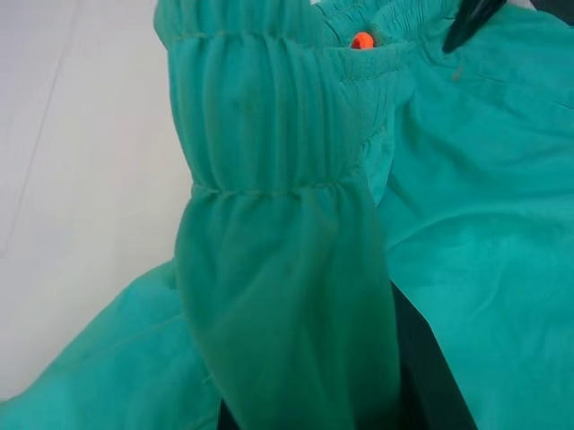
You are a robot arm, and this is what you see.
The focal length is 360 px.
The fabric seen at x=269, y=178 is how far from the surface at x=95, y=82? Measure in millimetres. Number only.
293
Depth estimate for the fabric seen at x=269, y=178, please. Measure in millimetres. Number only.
65
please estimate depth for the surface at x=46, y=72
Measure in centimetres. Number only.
31
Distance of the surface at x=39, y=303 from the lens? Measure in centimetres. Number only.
21
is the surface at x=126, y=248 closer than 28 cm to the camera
Yes
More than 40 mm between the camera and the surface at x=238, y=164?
Yes
